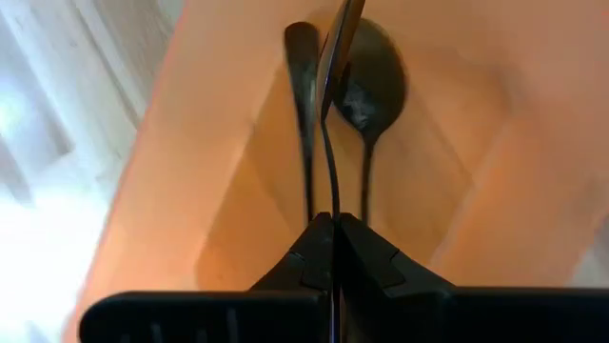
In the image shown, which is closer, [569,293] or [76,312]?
[569,293]

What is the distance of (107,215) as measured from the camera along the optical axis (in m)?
0.18

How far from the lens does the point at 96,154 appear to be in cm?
18.2

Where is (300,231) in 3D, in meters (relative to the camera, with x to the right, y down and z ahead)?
(-0.003, 0.029, 0.159)

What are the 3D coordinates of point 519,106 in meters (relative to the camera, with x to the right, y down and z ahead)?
(0.094, -0.030, 0.136)

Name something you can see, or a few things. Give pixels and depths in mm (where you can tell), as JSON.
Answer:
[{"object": "black utensil", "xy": [328, 84]}, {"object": "black spoon", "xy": [369, 90], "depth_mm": 142}, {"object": "slim black handle", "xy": [303, 105], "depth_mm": 155}]

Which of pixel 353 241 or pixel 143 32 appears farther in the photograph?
pixel 143 32

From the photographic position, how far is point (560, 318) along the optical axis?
0.118ft

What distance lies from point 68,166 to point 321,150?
156 millimetres

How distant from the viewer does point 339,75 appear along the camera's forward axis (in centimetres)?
13.7

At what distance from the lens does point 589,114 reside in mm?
131

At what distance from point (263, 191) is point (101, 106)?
4.35 inches

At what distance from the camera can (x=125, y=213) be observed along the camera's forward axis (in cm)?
18.0

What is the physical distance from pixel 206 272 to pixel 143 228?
4.6 cm

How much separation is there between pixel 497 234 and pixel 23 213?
0.27m

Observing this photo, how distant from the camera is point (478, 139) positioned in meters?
0.14

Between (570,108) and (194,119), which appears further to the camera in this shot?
(194,119)

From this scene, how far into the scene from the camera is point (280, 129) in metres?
0.16
